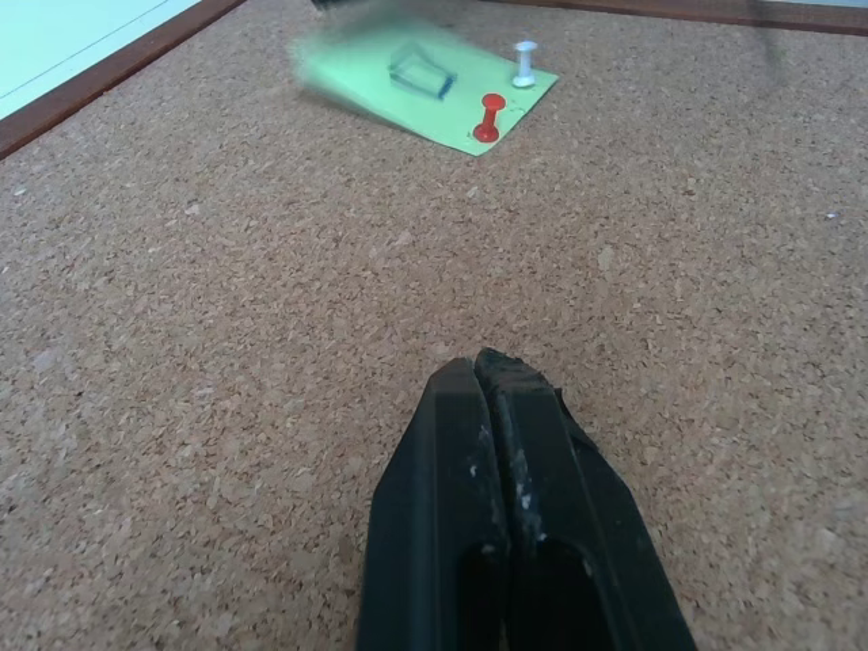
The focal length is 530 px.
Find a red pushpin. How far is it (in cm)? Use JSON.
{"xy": [487, 122], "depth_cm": 15.9}
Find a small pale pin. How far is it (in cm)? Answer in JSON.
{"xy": [525, 61], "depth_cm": 18.0}
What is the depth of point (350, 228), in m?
0.14
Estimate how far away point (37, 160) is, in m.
0.17
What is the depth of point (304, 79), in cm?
19.0
